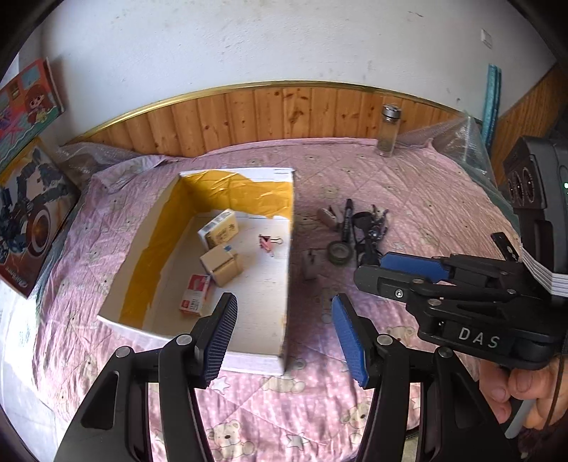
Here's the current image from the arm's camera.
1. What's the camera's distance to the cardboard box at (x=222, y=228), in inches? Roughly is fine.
15 in.
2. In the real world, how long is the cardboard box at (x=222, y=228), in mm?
77 mm.
